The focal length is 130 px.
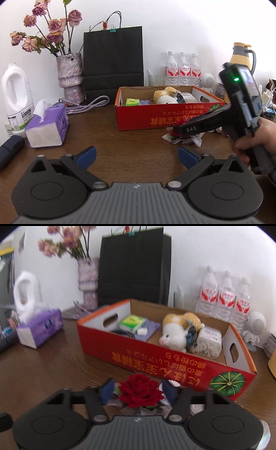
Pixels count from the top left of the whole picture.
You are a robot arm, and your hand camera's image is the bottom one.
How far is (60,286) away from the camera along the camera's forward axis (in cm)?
66.4

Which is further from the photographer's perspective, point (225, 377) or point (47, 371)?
point (47, 371)

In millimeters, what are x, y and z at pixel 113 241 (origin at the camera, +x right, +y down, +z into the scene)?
(-88, -378, 321)

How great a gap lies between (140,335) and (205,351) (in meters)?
0.17

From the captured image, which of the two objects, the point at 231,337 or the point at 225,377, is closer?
the point at 225,377

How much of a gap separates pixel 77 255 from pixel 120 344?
492 mm

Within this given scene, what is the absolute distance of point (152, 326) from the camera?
1.170ft

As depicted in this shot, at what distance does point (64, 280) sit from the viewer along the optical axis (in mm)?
624

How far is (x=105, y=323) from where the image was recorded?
313mm

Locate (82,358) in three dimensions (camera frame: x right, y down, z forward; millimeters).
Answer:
(-116, 18, 248)

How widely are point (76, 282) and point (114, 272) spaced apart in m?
0.37

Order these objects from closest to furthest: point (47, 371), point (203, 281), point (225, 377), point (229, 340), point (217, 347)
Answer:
point (225, 377) < point (47, 371) < point (217, 347) < point (229, 340) < point (203, 281)

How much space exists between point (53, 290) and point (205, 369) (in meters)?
1.02

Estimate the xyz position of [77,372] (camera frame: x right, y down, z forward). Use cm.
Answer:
(-11.4, 4.1, 21.6)

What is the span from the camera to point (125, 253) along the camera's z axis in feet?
1.07

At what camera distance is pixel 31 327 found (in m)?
0.23

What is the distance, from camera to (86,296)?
494 millimetres

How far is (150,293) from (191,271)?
177mm

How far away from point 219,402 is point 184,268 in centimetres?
44.8

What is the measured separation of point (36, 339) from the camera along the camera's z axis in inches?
10.21

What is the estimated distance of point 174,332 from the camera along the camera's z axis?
26.9 cm

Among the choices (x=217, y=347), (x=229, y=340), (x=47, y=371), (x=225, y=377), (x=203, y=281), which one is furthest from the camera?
(x=203, y=281)

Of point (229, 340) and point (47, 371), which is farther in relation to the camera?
point (229, 340)
